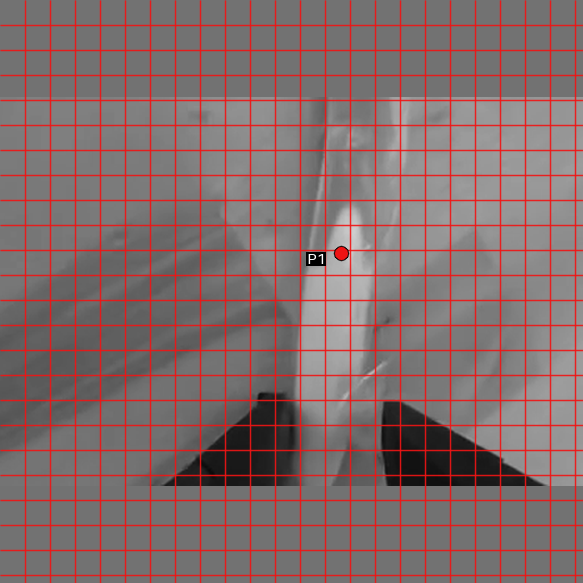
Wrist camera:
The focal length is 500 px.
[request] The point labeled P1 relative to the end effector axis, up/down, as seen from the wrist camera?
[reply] up 3.6 centimeters
